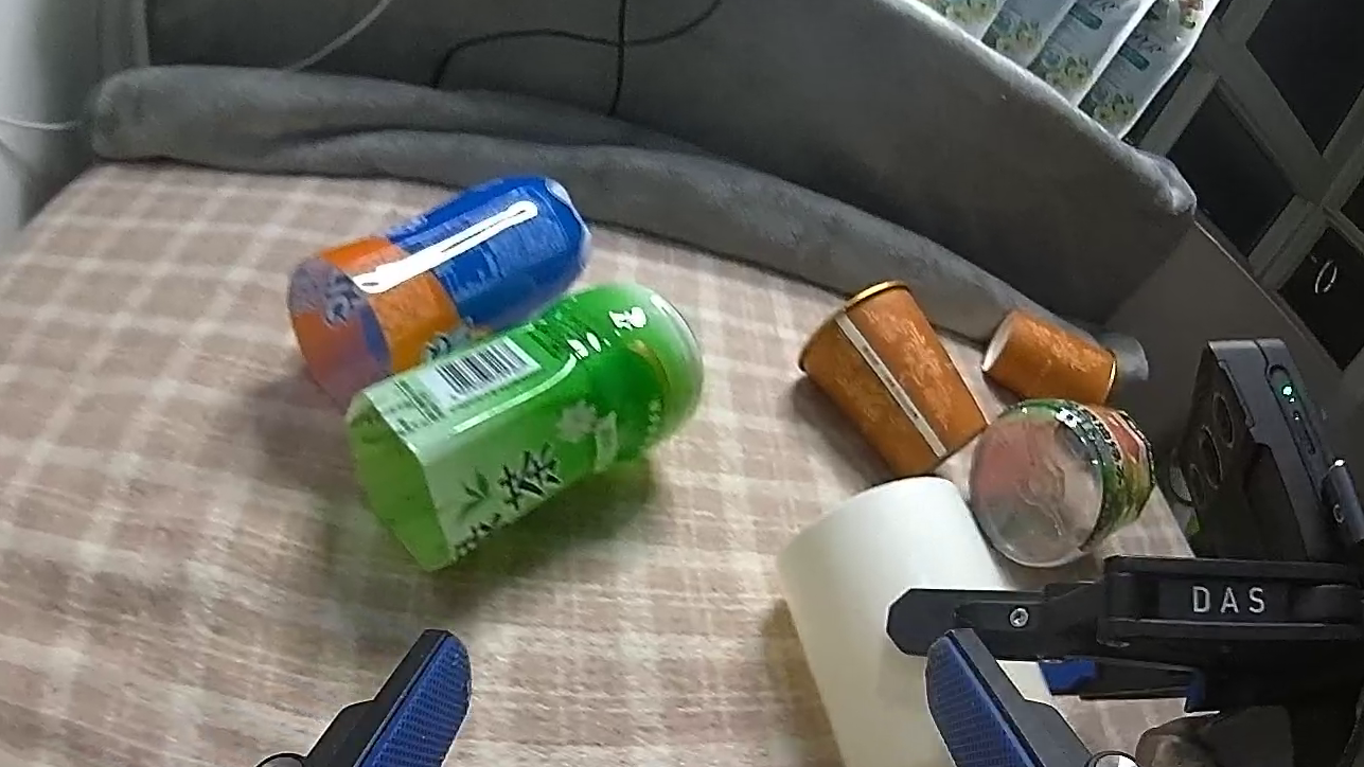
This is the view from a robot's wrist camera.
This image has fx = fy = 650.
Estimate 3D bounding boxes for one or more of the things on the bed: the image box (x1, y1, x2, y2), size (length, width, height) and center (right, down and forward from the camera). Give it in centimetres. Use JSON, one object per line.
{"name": "green plastic bottle", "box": [347, 284, 703, 570], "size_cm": [10.8, 5.2, 6.0], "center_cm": [-4.8, 1.6, 20.7]}

